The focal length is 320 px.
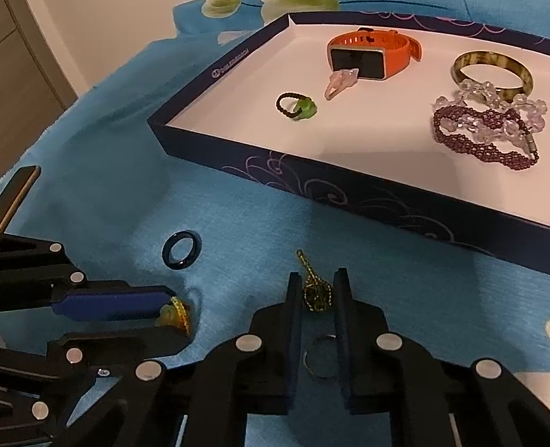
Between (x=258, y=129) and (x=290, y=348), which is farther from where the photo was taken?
(x=258, y=129)

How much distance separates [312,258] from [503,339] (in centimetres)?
8.9

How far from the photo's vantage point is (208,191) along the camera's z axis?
0.621ft

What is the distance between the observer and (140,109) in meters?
0.290

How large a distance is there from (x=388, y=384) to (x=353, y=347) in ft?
0.049

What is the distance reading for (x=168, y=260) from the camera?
0.166 meters

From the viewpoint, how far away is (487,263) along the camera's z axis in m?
0.112

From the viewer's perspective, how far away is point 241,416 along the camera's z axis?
6.7 cm

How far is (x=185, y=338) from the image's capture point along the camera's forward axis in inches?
5.11

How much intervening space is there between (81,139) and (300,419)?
0.340 meters

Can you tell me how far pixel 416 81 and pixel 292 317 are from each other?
186mm

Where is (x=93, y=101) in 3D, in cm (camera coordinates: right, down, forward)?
(-25.4, -15.9, 37.0)

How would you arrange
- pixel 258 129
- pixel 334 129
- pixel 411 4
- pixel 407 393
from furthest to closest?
pixel 411 4
pixel 258 129
pixel 334 129
pixel 407 393

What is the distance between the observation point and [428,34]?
8.21 inches

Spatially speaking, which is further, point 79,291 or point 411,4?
point 411,4

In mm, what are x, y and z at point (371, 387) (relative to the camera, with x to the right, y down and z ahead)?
(22, 40, 68)

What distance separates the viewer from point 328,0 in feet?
1.018

